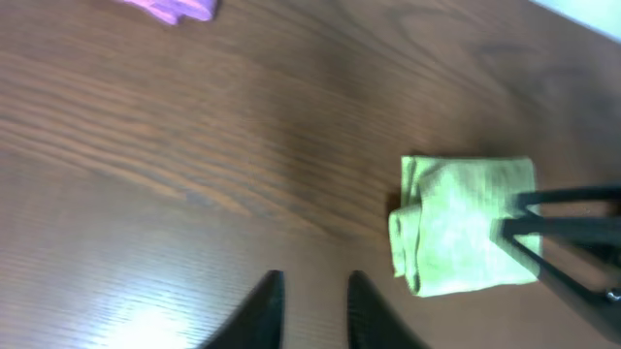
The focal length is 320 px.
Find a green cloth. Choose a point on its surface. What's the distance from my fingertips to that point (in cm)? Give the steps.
Where the fingertips would meet: pixel (310, 286), depth ≈ 9.5 cm
Green cloth: pixel (451, 260), depth ≈ 29.3 cm
Forward = object depth − fingertip depth = 29.3 − 9.5 = 19.8 cm
Right of the fingertips ≈ 13.0 cm
Down from the fingertips ≈ 4.6 cm
Straight-line distance = √(forward² + right² + down²) = √(19.8² + 13.0² + 4.6²) = 24.1 cm
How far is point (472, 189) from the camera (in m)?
0.294
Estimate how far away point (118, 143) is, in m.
0.268
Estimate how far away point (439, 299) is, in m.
0.322
